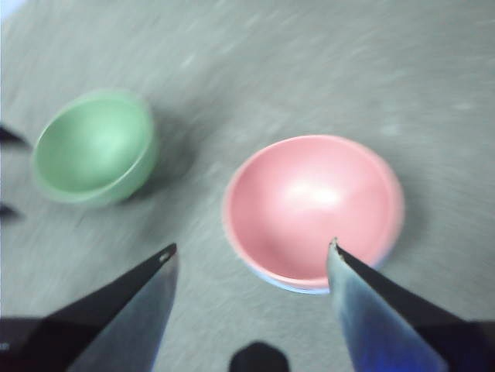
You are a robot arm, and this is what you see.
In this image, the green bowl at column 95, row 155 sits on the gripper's left.
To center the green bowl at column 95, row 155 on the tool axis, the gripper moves 213 millimeters left and 62 millimeters down.
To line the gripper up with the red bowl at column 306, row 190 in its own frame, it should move 59 millimeters right and 70 millimeters down.
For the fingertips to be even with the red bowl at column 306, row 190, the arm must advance 237 millimeters.
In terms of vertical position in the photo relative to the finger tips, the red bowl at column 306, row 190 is further up.
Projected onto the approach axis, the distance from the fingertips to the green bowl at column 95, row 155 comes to 342 millimeters.
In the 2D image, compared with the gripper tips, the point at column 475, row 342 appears lower.
